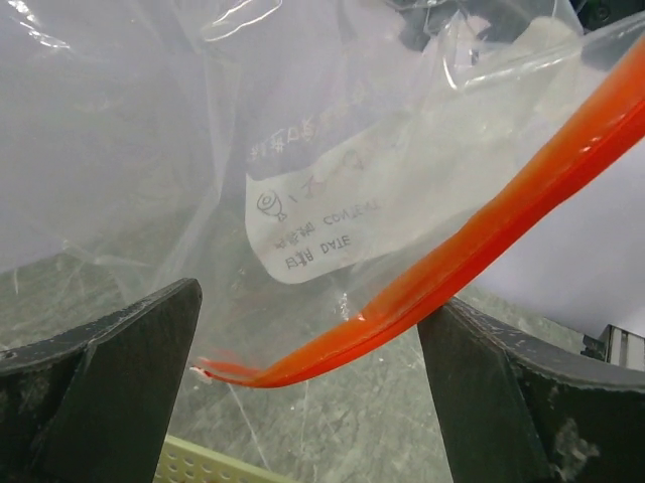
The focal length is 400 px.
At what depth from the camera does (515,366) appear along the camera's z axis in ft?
0.240

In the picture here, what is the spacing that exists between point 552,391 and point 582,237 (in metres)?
0.636

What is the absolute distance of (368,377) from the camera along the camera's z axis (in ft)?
1.533

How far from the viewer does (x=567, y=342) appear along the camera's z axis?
1.863 feet

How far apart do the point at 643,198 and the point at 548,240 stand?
131mm

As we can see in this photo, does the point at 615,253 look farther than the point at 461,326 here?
Yes

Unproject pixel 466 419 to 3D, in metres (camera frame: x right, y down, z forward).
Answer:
(0.036, 0.043, 0.097)

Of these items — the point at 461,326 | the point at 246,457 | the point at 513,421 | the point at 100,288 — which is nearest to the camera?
the point at 513,421

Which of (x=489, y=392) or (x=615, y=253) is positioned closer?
(x=489, y=392)

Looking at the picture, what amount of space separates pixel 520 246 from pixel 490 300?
0.103m

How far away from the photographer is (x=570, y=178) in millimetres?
84

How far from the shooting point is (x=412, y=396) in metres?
0.451

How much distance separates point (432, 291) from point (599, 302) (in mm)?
639

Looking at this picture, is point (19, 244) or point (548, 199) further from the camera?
point (19, 244)

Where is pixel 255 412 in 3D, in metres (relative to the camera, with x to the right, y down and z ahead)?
(-0.069, 0.176, 0.411)

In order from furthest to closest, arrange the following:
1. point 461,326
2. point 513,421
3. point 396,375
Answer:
point 396,375
point 461,326
point 513,421

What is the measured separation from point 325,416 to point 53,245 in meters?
0.492

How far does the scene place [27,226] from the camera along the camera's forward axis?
562 millimetres

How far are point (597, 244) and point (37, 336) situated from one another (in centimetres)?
76.3

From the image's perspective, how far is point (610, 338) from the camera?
1.925ft

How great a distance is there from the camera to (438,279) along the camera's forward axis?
111 millimetres

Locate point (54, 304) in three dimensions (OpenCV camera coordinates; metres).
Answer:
(-0.352, 0.080, 0.514)

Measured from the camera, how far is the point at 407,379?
47.2 centimetres
